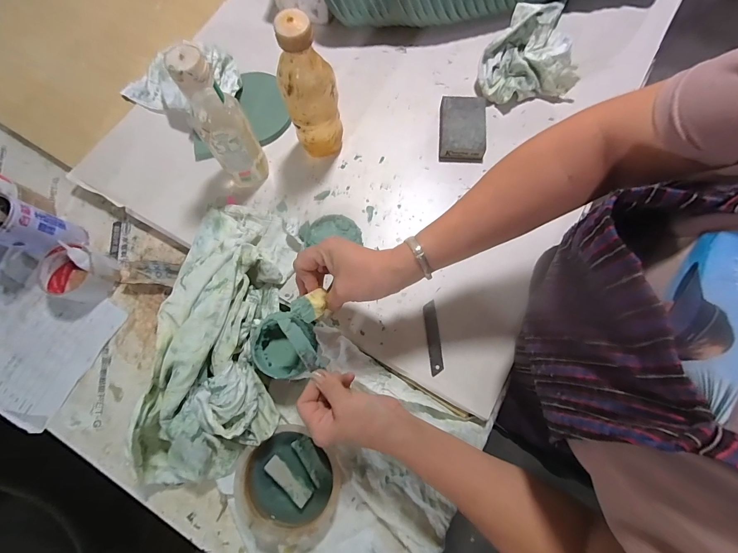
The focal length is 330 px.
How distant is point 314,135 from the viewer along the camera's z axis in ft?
1.597

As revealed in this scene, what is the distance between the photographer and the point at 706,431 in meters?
0.165

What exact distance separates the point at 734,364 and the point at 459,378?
0.935 feet

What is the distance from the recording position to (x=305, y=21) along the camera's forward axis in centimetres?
34.6

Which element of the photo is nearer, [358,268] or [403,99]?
[358,268]

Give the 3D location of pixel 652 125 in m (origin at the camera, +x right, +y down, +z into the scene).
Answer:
(0.201, -0.107, 0.235)

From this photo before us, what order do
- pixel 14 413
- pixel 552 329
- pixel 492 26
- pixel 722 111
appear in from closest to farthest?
pixel 722 111 < pixel 552 329 < pixel 14 413 < pixel 492 26

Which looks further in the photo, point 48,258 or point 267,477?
point 48,258

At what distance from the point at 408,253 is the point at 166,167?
1.502 feet

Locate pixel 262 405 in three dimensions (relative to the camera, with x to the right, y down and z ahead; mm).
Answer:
(-134, 163, 418)

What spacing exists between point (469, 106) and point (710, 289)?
0.439m

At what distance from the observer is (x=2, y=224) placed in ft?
1.412

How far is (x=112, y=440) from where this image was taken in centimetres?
45.9

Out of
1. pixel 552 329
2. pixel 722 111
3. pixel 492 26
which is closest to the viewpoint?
pixel 722 111

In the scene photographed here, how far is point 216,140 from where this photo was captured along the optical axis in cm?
42.5

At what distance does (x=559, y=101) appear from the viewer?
55.4cm

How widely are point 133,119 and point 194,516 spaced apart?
2.054 feet

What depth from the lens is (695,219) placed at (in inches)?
8.32

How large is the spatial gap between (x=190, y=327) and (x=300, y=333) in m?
0.134

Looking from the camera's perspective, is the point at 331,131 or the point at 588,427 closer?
the point at 588,427

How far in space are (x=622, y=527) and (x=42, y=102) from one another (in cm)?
99.4

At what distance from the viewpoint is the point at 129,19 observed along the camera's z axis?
2.139 feet

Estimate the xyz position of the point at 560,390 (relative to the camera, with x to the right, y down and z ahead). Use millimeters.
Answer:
(158, 94, 274)
